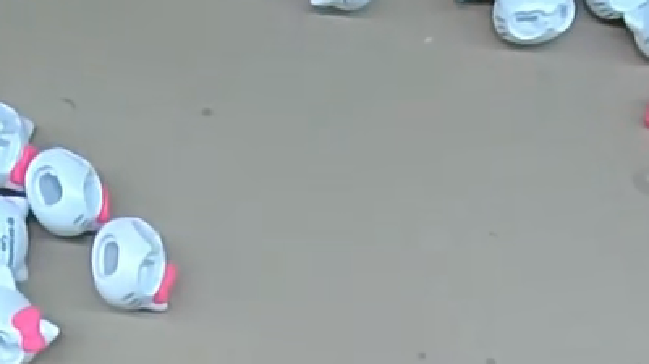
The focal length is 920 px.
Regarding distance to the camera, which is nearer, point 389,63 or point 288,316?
point 288,316

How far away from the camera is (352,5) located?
31.1cm

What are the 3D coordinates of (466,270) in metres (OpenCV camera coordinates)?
(0.043, 0.027, 0.284)

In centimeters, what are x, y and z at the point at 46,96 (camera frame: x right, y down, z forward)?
(-9.0, -2.8, 29.2)

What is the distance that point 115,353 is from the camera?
0.263 m

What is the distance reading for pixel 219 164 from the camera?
290 millimetres

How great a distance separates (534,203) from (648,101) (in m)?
0.053

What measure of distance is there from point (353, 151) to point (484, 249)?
5.2cm

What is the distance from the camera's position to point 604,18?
31.9cm

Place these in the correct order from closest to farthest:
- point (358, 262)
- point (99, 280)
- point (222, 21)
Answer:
1. point (99, 280)
2. point (358, 262)
3. point (222, 21)

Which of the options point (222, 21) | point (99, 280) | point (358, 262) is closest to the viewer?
point (99, 280)

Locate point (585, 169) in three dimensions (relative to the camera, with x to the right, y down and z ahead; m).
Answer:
(0.083, -0.004, 0.300)

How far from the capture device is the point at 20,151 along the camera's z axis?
10.54 inches

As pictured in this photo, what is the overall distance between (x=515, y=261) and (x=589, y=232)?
0.085ft

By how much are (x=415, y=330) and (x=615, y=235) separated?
0.071 meters

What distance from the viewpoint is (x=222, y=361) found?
26.4 cm

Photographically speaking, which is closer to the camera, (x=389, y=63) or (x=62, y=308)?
(x=62, y=308)

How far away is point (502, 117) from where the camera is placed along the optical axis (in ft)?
1.006

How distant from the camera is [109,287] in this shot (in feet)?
0.828

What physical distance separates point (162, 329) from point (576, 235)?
130mm

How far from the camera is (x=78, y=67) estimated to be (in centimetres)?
30.0

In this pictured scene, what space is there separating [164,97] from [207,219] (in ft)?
0.150
